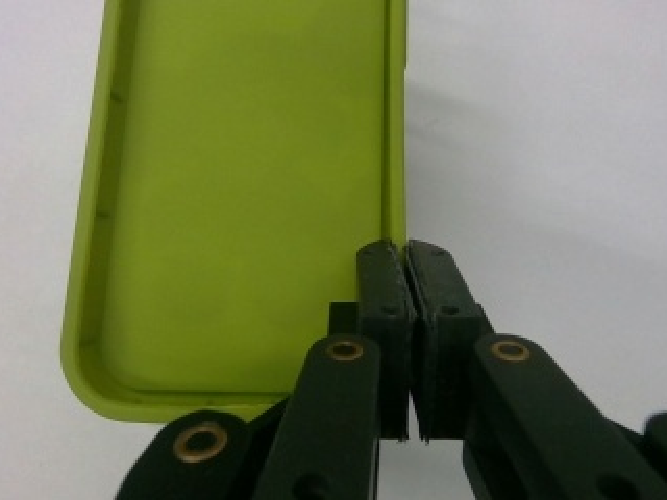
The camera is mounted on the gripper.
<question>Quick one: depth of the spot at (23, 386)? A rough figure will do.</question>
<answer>7 inches</answer>
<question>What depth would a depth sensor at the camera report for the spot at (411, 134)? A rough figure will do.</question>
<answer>7 inches</answer>
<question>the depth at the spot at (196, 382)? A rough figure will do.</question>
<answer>4 inches</answer>
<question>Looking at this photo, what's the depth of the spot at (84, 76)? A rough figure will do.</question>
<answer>8 inches</answer>
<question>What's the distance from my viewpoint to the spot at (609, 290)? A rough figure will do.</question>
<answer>6 inches</answer>
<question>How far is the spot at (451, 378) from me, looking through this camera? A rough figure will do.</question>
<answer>3 inches</answer>
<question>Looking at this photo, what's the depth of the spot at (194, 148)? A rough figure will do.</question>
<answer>4 inches</answer>
